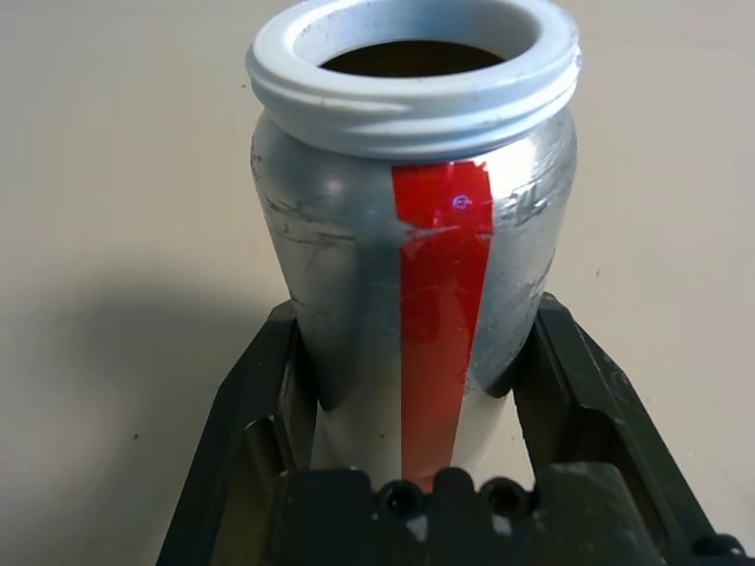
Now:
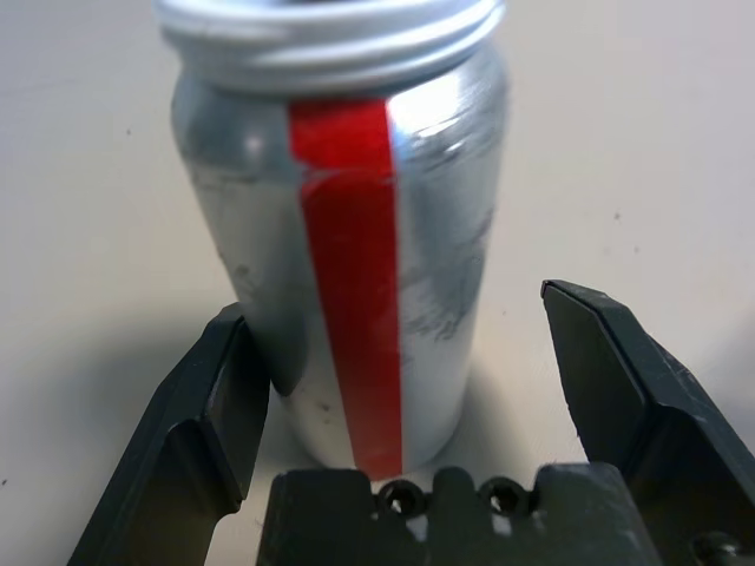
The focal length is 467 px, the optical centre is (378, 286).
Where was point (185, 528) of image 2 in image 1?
on the gripper
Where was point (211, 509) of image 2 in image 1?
on the gripper
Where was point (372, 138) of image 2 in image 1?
moved
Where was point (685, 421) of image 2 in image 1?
on the gripper
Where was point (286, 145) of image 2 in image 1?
moved
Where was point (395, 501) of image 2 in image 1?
on the gripper
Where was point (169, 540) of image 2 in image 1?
on the gripper
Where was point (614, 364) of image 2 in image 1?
on the gripper
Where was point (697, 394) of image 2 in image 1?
on the gripper
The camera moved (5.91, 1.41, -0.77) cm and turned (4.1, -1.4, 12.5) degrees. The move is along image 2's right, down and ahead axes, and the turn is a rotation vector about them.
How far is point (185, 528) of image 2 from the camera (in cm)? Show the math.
Match in image 1: it moves with the camera, so can't triangulate
Depth by eye ~ 7.6 cm
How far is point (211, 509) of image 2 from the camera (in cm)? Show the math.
Match in image 1: it moves with the camera, so can't triangulate
Depth by eye ~ 8.4 cm
